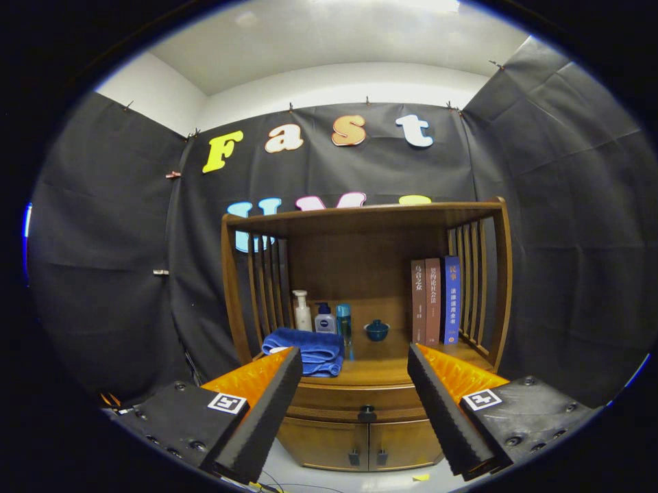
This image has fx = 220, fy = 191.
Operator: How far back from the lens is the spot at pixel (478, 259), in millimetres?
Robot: 496
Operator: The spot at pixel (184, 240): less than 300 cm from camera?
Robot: yes
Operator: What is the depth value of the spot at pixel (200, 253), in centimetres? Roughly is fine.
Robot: 116
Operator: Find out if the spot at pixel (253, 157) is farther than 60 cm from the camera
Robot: yes
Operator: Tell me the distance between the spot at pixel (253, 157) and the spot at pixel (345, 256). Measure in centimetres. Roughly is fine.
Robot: 97
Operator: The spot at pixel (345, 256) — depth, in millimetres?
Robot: 745
